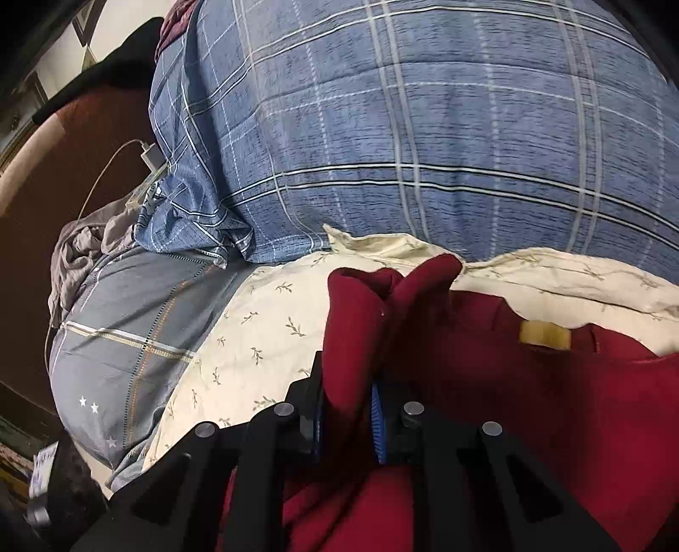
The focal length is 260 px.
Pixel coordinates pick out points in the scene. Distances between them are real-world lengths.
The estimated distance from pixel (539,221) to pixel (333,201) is nineteen centimetres.
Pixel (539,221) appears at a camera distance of fifteen centimetres.
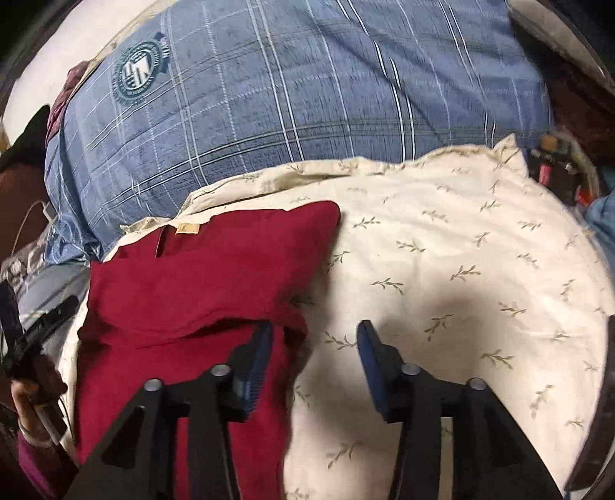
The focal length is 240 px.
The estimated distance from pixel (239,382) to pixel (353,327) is ten centimetres.
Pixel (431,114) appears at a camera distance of twenty-three centimetres.
